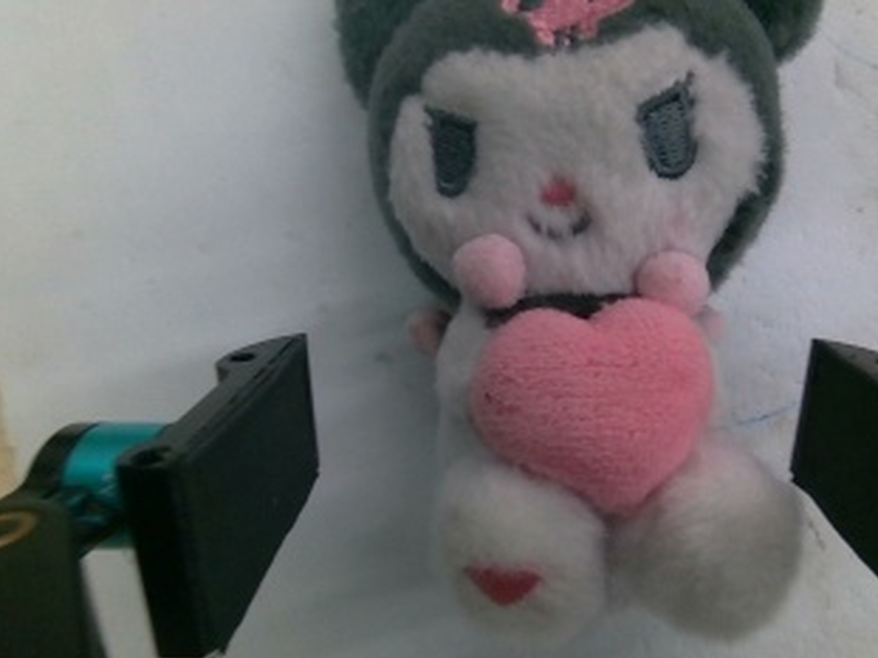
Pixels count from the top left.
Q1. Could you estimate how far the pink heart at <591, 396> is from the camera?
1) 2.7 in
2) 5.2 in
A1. 1

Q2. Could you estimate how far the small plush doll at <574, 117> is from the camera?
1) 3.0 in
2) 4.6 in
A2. 1

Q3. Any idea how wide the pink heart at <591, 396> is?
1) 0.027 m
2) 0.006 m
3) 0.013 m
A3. 1

